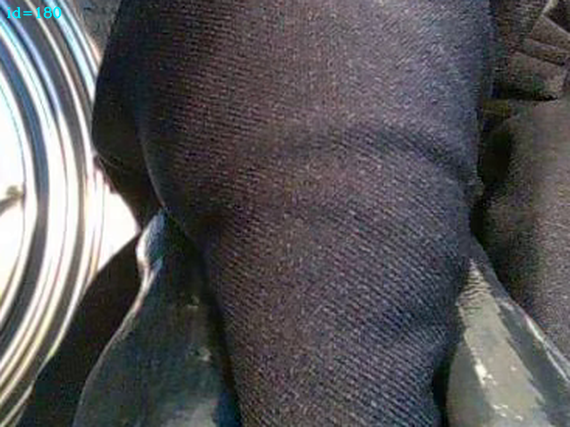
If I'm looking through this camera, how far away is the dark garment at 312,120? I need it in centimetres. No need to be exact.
6cm
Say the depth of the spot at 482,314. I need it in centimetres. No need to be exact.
7cm
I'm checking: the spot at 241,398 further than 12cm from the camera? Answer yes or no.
no
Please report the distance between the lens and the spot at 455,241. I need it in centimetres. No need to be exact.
7cm
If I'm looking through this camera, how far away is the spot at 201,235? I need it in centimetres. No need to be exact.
7cm
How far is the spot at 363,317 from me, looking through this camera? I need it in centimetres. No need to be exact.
6cm
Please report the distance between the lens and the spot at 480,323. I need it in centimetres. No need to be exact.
7cm
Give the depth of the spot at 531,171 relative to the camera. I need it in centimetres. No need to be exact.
10cm
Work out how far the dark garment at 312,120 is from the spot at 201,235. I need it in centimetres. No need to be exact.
2cm
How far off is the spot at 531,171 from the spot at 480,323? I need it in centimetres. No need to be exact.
4cm
